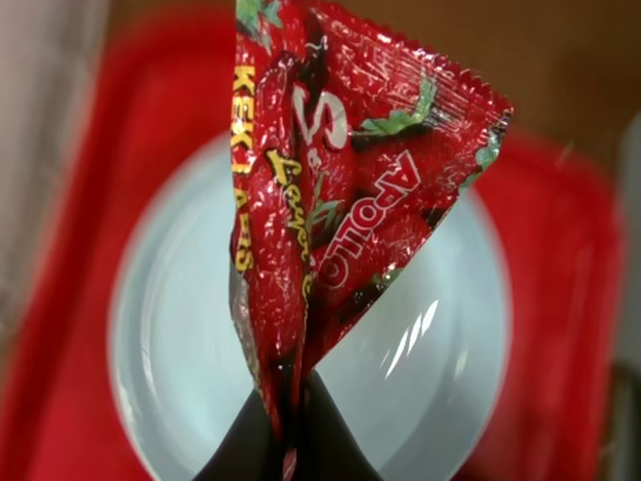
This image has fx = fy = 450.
Euclidean distance to the crinkled red wrapper from fingertips:
5.7cm
